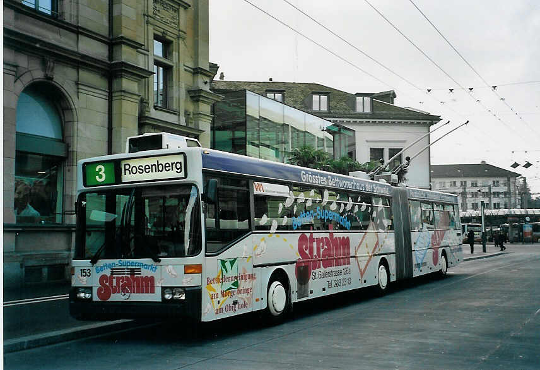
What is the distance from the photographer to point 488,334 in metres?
9.48

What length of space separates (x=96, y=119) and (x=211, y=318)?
12889 millimetres

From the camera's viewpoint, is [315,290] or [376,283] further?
[376,283]

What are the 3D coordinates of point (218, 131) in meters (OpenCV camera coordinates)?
(-2.75, -2.85, 32.62)

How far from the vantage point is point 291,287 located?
11.8 m

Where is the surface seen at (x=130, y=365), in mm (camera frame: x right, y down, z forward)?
(-1735, 2254, 7609)

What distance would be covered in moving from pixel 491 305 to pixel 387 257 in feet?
13.1

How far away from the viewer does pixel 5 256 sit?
16.5 m

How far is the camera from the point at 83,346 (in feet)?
30.0

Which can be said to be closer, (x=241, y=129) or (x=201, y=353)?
(x=201, y=353)

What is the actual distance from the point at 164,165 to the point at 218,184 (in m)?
0.94

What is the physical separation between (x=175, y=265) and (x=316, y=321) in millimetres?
3682

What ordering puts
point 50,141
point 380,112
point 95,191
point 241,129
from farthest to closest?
point 380,112 → point 241,129 → point 50,141 → point 95,191

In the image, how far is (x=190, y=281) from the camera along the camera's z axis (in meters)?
8.95

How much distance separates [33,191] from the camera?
1836cm

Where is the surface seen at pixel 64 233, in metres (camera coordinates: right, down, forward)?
(-6.35, 1.49, 18.81)

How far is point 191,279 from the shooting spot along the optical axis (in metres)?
8.96

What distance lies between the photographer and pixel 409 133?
59344 mm

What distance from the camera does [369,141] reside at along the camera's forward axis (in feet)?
192

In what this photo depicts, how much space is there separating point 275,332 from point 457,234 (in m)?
14.9

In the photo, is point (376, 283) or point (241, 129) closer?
point (376, 283)

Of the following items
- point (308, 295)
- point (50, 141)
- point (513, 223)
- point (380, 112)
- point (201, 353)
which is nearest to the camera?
point (201, 353)

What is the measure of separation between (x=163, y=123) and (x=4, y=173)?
733cm
